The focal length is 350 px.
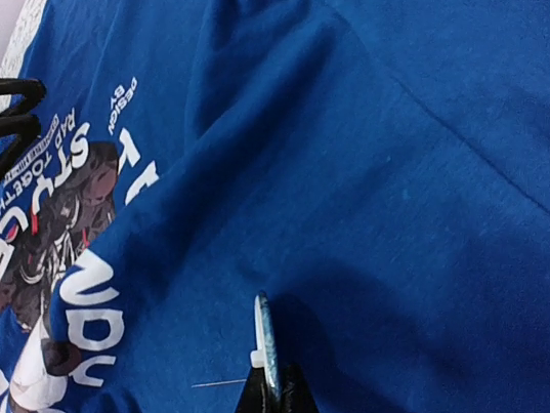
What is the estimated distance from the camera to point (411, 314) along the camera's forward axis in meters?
0.088

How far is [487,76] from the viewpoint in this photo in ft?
0.264

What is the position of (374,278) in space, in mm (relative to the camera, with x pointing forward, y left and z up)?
(95, -28, -20)

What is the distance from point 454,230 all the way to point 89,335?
14.7cm

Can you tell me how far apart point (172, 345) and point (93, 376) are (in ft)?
0.184

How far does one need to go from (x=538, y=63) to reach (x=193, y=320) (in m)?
0.145

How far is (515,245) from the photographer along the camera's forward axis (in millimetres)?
75

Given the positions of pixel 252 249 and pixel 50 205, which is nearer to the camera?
pixel 252 249

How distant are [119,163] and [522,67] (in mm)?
182

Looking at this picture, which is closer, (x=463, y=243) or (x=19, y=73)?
(x=463, y=243)

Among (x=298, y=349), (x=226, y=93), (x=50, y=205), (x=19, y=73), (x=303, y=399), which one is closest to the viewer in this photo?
(x=303, y=399)

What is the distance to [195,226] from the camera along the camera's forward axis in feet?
0.412

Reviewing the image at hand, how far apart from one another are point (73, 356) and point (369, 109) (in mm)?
159

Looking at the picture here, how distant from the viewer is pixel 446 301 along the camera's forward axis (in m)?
0.084

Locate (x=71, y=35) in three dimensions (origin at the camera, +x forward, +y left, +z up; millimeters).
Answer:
(246, 180, 150)

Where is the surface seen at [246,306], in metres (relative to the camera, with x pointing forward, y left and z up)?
(0.116, 0.010, -0.034)

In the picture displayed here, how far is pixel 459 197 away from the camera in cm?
8.4

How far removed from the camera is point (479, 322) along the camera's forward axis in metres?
0.078

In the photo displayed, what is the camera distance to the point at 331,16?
0.354 feet

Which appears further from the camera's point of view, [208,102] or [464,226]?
[208,102]

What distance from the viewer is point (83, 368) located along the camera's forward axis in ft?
0.454

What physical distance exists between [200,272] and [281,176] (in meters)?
0.047

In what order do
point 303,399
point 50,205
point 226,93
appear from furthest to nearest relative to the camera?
point 50,205 → point 226,93 → point 303,399
